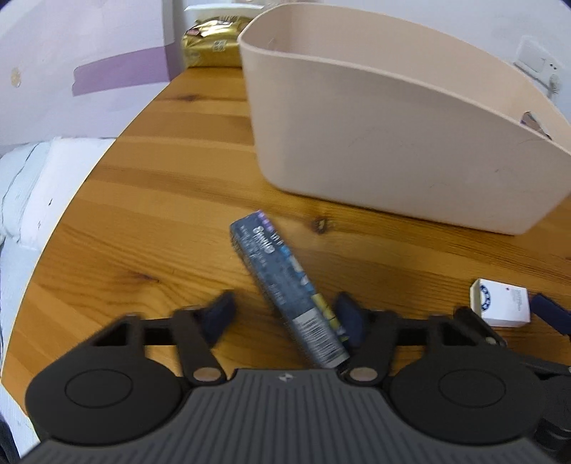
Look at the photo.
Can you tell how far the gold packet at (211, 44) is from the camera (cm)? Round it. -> ~32 cm
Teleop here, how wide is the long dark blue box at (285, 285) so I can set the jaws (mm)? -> ~25 mm
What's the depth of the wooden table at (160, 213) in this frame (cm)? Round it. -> ~20 cm
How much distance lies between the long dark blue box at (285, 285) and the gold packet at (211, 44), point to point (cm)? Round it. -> ~37 cm
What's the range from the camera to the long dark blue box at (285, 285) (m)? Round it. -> ~0.15 m
